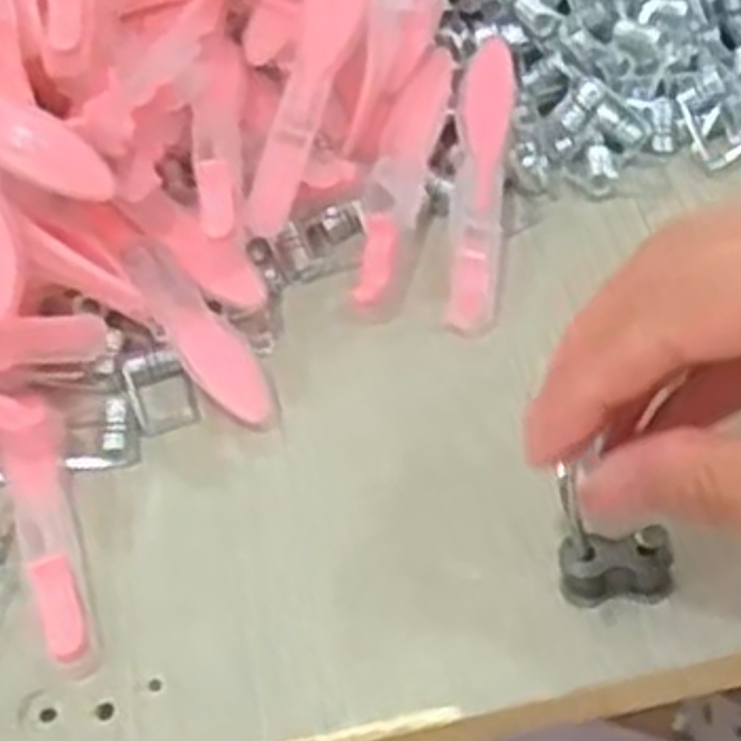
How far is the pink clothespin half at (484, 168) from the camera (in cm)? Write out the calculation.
Opposite edges: (491, 38), (464, 332)
Physical size: about 7.4 cm
Size in the image = sqrt((491 - 464)^2 + (332 - 38)^2) = 295 px
Focal length: about 1410 px
Depth = focal length * physical size / size in the image = 1410 * 7.4 / 295 = 35.4 cm
